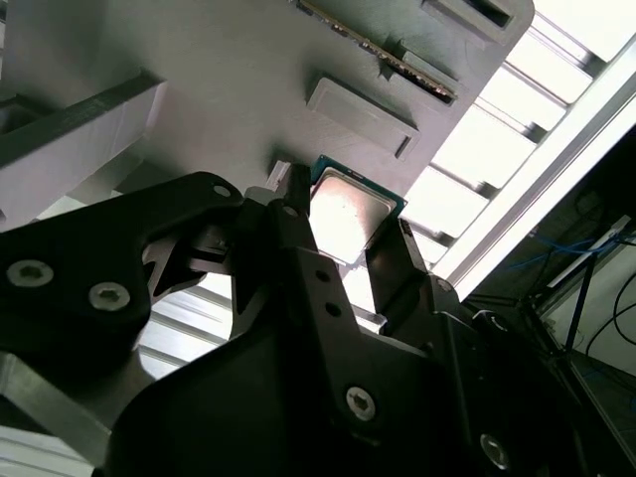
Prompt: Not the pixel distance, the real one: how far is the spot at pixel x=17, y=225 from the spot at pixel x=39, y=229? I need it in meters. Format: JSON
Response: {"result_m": 0.060}

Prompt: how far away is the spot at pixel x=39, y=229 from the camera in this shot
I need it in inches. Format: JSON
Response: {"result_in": 2.9}

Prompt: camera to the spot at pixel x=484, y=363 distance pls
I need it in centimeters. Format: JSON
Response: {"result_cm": 8.8}

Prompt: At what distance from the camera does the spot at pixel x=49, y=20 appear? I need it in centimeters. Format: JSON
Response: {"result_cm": 18.5}

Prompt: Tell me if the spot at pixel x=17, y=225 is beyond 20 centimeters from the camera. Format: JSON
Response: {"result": false}

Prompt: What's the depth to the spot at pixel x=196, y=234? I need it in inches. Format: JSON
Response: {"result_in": 4.0}

